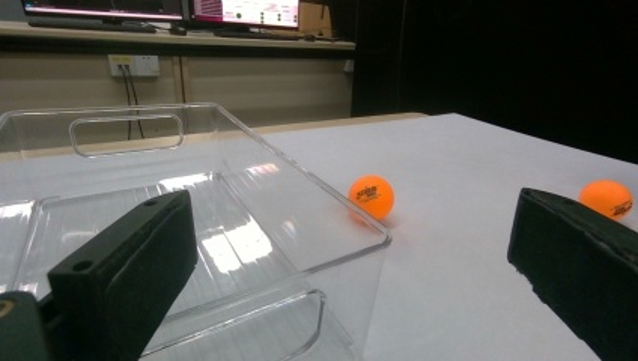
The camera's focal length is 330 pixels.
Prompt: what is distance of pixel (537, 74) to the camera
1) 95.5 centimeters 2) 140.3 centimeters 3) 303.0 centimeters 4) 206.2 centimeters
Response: 1) 95.5 centimeters

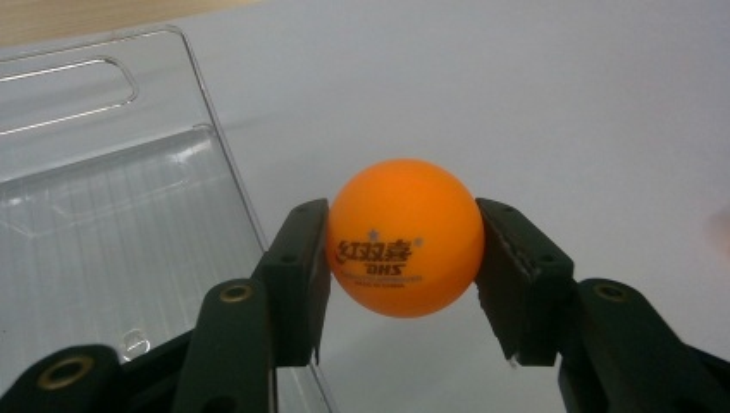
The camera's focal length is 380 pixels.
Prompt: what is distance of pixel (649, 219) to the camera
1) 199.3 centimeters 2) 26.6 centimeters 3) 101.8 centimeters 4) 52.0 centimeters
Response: 2) 26.6 centimeters

